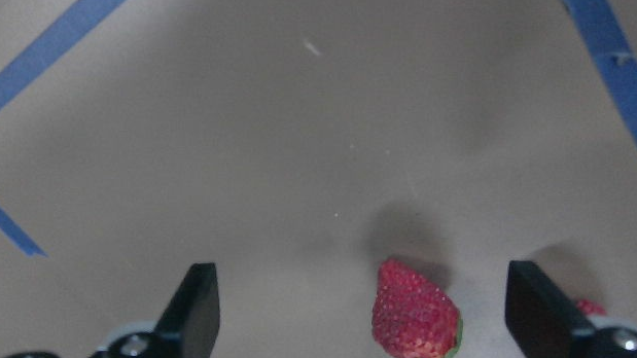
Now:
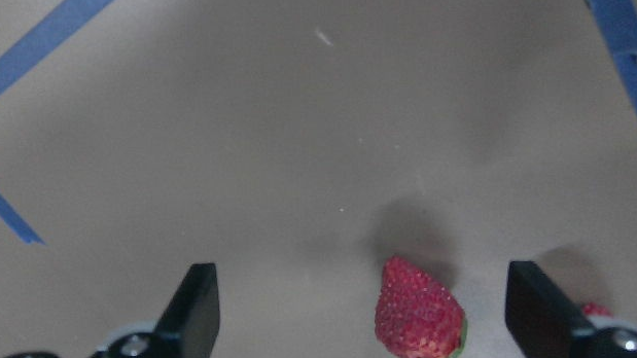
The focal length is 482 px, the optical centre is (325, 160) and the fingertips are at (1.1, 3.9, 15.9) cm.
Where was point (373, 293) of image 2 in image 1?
[369, 296]
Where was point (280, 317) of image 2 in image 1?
[281, 321]
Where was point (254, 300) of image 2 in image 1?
[255, 306]
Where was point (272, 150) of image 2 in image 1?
[265, 159]
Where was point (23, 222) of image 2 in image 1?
[24, 235]
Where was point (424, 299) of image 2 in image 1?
[419, 301]
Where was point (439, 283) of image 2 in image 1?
[434, 284]
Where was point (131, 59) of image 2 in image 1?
[124, 73]
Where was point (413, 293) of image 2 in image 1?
[408, 295]
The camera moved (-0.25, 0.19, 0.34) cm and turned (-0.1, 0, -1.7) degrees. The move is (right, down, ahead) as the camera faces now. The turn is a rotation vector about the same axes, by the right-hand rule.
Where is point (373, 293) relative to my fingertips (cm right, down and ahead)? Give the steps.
Match in image 1: (369, 296)
Lens distortion: small
Without the rotation = (369, 296) rotated by (0.1, 0, 1.7) degrees = (365, 296)
Disparity in x = 365 - 373 = -8 px, too small to triangulate
Estimated depth ~ 18.8 cm
Right of the camera = (x - centre x) * depth / focal length = (373 - 325) * 18.8 / 482 = 1.9 cm
Down from the camera = (y - centre y) * depth / focal length = (293 - 160) * 18.8 / 482 = 5.2 cm
Offset = (right, down, depth) - fingertips = (1.9, 5.2, 18.8) - (1.1, 3.9, 15.9) = (0.8, 1.3, 2.9) cm
Between the fingers? no
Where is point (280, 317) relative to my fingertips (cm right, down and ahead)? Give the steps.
Match in image 1: (281, 321)
Lens distortion: small
Without the rotation = (281, 321) rotated by (0.1, 0, 1.7) degrees = (276, 319)
Disparity in x = 276 - 280 = -4 px, too small to triangulate
Estimated depth ~ 20.3 cm
Right of the camera = (x - centre x) * depth / focal length = (280 - 325) * 20.3 / 482 = -1.9 cm
Down from the camera = (y - centre y) * depth / focal length = (317 - 160) * 20.3 / 482 = 6.6 cm
Offset = (right, down, depth) - fingertips = (-1.9, 6.6, 20.3) - (1.1, 3.9, 15.9) = (-3.0, 2.7, 4.4) cm
Between the fingers? no
